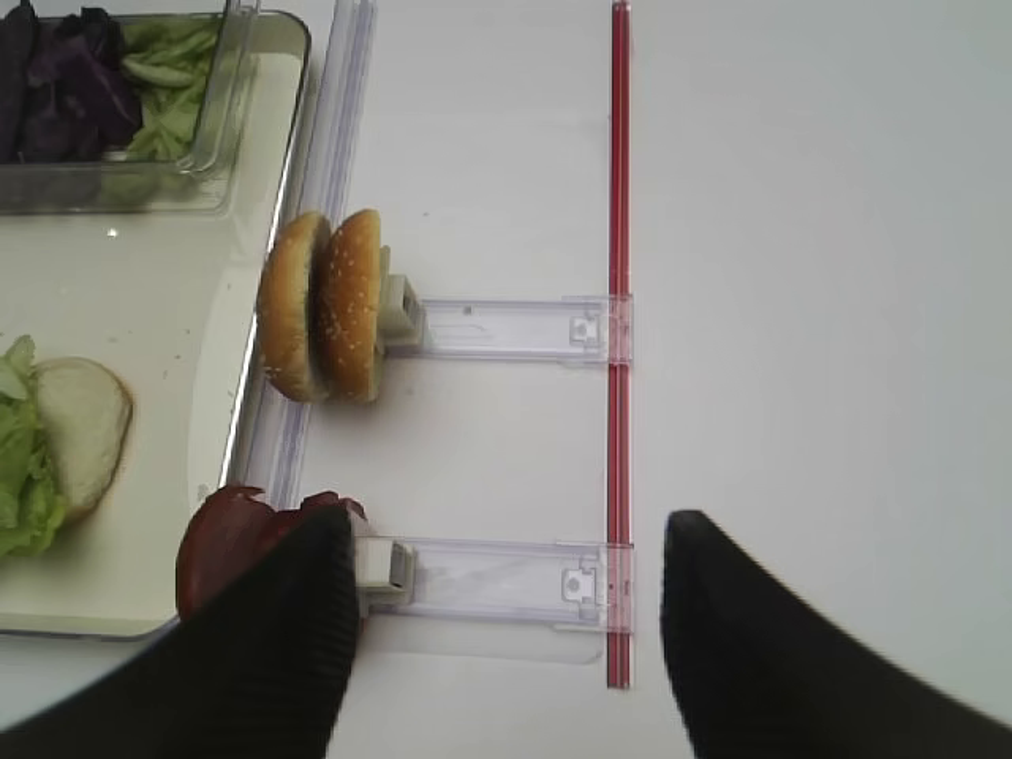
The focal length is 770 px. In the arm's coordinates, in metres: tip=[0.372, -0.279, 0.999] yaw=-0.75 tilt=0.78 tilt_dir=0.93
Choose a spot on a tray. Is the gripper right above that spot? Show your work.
Tray: at (146, 293)
Spot straight below the gripper: (564, 641)
Gap right in the picture ≈ -0.227 m
Gap up in the picture ≈ 0.182 m
Picture right, in the arm's axes = (cos(yaw), sin(yaw)) = (cos(-0.75), sin(-0.75)) = (0.732, -0.682)
Picture up, in the arm's axes = (-sin(yaw), cos(yaw)) = (0.682, 0.732)
Move = gap right * picture right + gap up * picture up = -0.227 * (0.732, -0.682) + 0.182 * (0.682, 0.732) = (-0.042, 0.288) m
Goal = tip + move = (0.372, -0.279) + (-0.042, 0.288) = (0.330, 0.009) m
Length of the move = sqrt((-0.042)^2 + 0.288^2) = 0.291 m
Lined up (within 0.02 m)? 0.291 >= 0.02, so no
